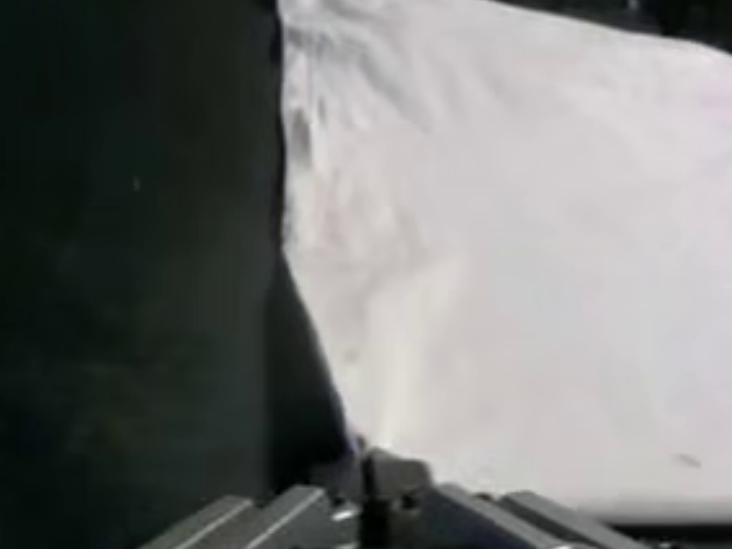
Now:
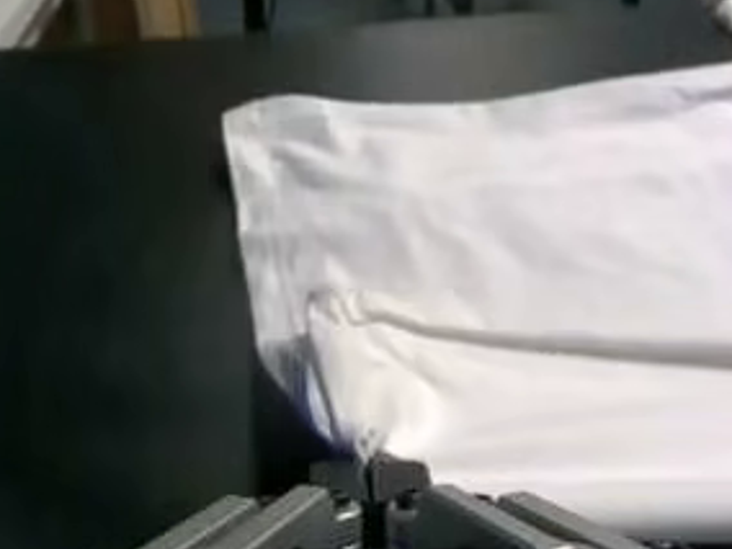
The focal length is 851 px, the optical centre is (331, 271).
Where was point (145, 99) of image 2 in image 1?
[168, 7]
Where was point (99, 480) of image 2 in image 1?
[18, 395]
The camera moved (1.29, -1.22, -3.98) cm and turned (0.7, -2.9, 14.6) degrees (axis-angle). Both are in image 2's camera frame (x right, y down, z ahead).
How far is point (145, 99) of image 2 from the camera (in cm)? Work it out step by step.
In image 1: (168, 7)
Lens distortion: small
Without the rotation = (168, 7) rotated by (-0.7, 2.9, -14.6) degrees = (153, 64)
Disparity in y = 64 - 99 = -35 px
Pixels from centre = 64 - 271 = -207 px
Depth = (focal length * move down - pixels from centre * move ahead) / disparity = (851 * (-1.22) - (-207) * (-3.98)) / (-35) = (-1038.22 - 823.86) / (-35) = -1862.08 / (-35) = 53.2 cm
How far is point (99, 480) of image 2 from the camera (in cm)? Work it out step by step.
In image 1: (18, 395)
Lens distortion: small
Without the rotation = (18, 395) rotated by (-0.7, 2.9, -14.6) degrees = (107, 472)
Disparity in x = 107 - 99 = 8 px, too small to triangulate
Depth ≈ 27.5 cm
